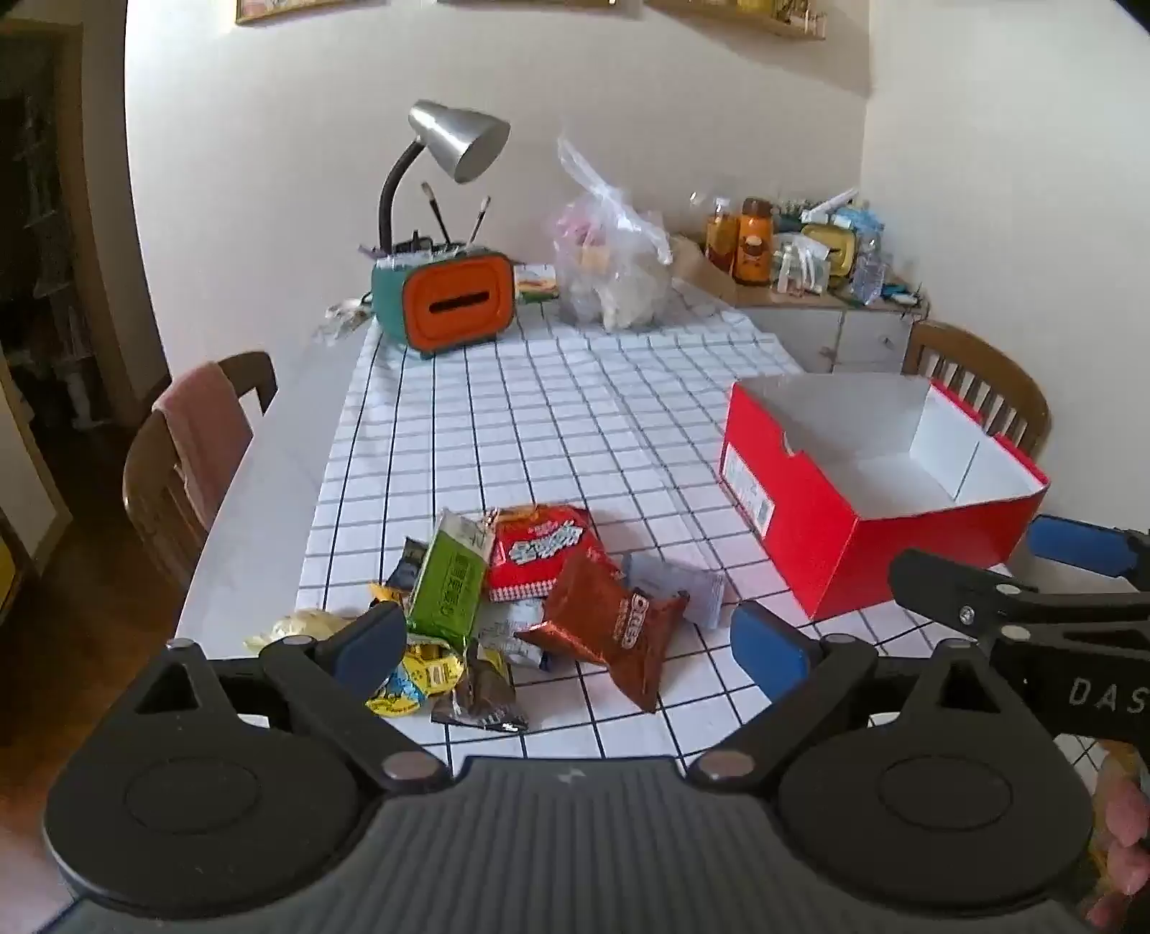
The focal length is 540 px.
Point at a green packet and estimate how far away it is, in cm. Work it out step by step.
Location: (449, 585)
Endpoints: (419, 572), (481, 591)
Size in pixels = sqrt((481 - 419)^2 + (591 - 572)^2) = 65 px
True size: about 4.6 cm
Depth = focal length * true size / size in pixels = 540 * 4.6 / 65 = 38.2 cm
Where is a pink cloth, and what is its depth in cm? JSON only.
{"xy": [201, 410], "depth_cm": 67.7}
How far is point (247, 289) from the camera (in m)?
1.021
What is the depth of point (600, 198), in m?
0.733
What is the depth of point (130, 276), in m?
1.903
